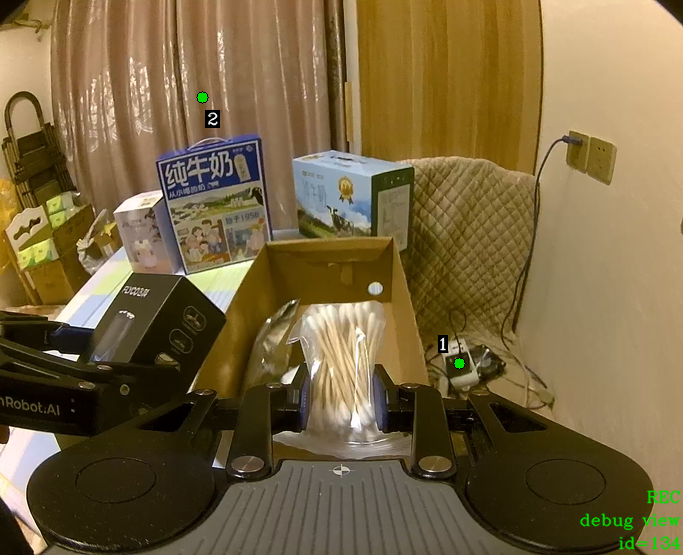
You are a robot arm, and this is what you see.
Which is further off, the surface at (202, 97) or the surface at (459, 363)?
The surface at (202, 97).

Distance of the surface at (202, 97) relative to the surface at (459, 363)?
165.9 cm.

